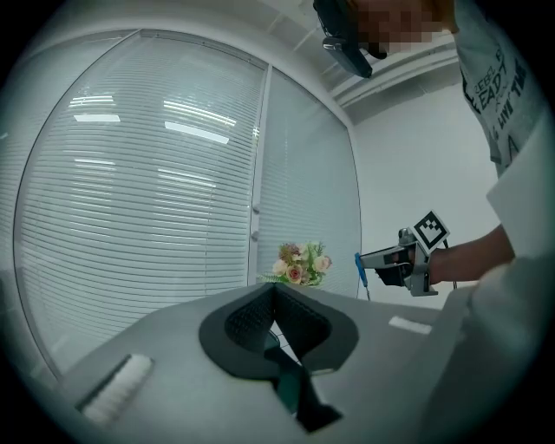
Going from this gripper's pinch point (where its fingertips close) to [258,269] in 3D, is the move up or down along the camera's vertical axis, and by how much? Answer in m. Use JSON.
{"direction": "down", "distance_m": 0.148}

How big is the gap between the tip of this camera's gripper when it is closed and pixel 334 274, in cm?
87.1

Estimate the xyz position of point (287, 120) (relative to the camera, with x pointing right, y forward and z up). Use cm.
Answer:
(7.2, 70.3, 62.5)

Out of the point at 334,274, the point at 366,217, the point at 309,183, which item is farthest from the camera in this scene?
the point at 366,217

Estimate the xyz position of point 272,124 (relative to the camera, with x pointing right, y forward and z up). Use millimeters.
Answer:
(-18, 634, 538)

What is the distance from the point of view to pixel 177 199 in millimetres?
374

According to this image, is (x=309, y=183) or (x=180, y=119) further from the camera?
(x=309, y=183)

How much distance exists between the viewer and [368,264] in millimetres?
236

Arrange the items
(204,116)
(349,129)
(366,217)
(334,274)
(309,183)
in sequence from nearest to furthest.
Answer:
(204,116)
(309,183)
(334,274)
(366,217)
(349,129)

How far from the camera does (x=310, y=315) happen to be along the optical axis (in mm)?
61

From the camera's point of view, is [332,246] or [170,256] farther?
[332,246]

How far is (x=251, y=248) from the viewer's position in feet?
1.605

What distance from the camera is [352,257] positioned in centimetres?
98.8

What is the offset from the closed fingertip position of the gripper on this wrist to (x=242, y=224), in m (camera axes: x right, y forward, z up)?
(-0.140, 0.393, 0.040)

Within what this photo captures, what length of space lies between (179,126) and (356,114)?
226.1cm

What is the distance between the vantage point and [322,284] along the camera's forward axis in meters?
0.740

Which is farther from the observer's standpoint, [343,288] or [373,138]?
[373,138]

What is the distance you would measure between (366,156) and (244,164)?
1.515 m

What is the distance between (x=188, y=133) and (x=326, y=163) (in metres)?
0.863

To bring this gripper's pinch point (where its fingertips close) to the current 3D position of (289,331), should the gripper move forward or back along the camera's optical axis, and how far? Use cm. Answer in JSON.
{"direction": "back", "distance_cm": 3.5}

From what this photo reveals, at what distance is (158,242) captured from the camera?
330mm

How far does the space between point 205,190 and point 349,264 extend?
1.106 metres

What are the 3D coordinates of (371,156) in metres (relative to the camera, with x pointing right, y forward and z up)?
(1.112, 1.236, 0.748)

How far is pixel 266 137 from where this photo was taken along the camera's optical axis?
1.978ft

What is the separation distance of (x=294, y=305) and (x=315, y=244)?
11.75 inches

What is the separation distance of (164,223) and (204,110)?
495 mm

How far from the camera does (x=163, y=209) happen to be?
346 millimetres
